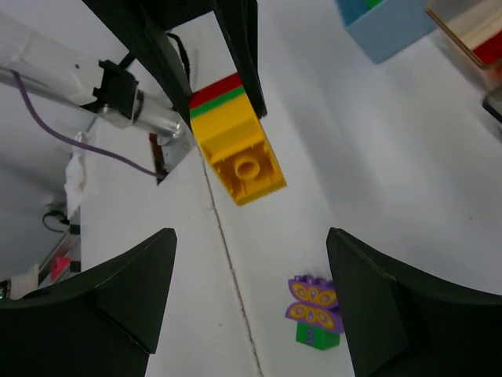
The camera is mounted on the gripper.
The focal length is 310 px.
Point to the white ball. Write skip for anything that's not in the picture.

skip

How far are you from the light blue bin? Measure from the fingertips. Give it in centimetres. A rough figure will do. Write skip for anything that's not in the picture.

Something like 25 cm.

